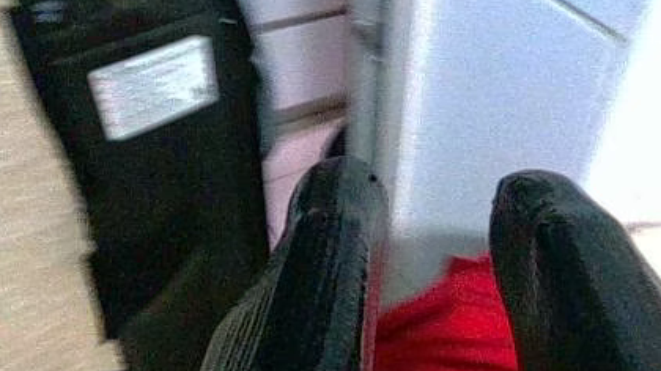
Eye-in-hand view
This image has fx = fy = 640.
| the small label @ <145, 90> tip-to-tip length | 0.071 meters |
